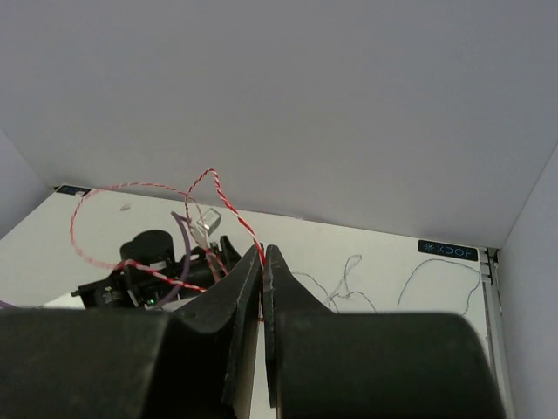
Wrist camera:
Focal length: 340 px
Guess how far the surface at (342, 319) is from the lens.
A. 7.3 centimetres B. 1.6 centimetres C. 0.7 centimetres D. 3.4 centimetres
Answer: D
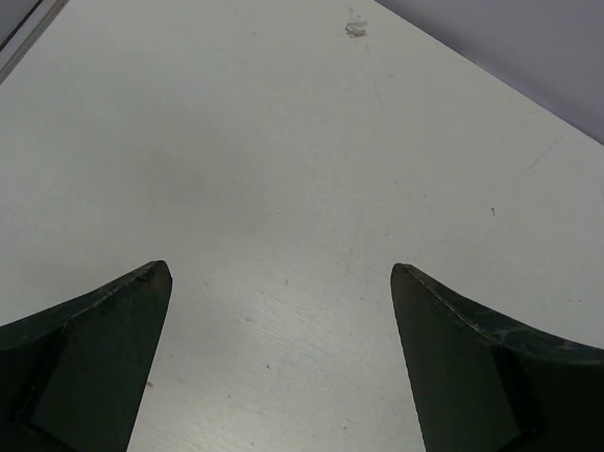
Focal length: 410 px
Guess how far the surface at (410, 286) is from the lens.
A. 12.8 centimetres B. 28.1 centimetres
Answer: A
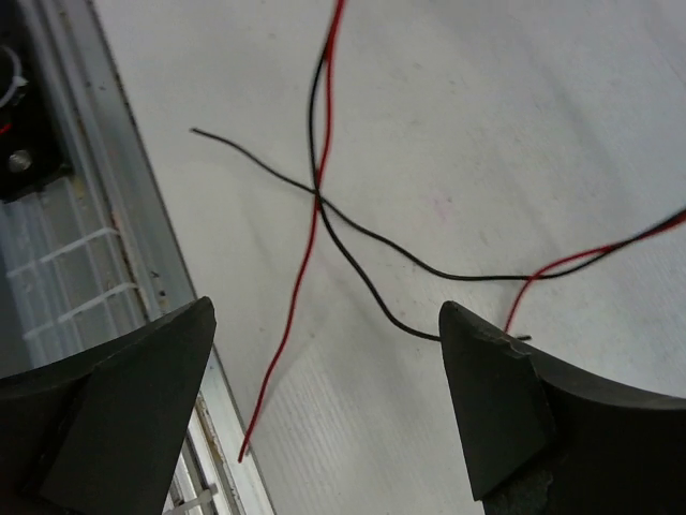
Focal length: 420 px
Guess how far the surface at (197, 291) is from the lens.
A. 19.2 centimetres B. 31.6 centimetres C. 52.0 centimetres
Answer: B
